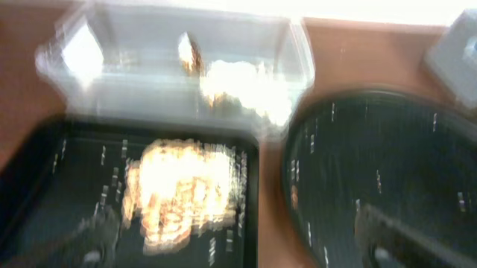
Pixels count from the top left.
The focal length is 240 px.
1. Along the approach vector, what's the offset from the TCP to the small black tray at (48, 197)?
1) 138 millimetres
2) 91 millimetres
1
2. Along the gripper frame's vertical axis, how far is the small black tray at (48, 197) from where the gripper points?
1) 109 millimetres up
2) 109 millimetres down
2
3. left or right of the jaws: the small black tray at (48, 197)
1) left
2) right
1
